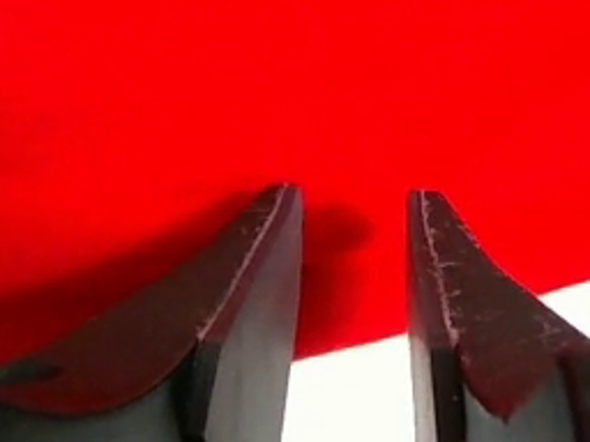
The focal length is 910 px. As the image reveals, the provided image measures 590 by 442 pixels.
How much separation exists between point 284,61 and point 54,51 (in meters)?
0.039

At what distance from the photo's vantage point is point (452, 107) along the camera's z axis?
175mm

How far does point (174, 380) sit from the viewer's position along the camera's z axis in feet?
0.255

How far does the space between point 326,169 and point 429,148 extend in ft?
0.080

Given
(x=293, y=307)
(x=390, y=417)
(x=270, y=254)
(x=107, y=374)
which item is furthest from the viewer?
(x=390, y=417)

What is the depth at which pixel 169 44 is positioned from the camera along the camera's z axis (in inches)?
5.44

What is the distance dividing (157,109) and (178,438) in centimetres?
7.0

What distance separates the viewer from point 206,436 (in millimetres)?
87

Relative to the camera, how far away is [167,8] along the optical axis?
137mm

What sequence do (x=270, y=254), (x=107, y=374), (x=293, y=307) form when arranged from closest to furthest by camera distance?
(x=107, y=374)
(x=270, y=254)
(x=293, y=307)

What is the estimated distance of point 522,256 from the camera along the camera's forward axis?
198mm

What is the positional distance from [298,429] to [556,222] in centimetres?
7.4

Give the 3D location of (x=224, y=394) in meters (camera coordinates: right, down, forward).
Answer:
(-0.007, 0.017, 0.095)

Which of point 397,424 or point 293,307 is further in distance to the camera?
point 397,424

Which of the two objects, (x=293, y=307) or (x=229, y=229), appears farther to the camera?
(x=293, y=307)

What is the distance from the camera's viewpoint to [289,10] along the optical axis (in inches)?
5.85

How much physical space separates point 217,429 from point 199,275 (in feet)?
0.067

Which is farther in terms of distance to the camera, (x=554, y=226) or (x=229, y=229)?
(x=554, y=226)

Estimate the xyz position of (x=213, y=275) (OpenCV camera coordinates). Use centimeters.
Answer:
(-0.9, 0.6, 10.6)

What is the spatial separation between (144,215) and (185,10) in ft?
0.106

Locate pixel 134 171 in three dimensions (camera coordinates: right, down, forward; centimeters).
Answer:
(-2.4, -0.8, 14.0)

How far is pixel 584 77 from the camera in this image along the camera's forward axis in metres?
0.194

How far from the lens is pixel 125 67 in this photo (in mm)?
135
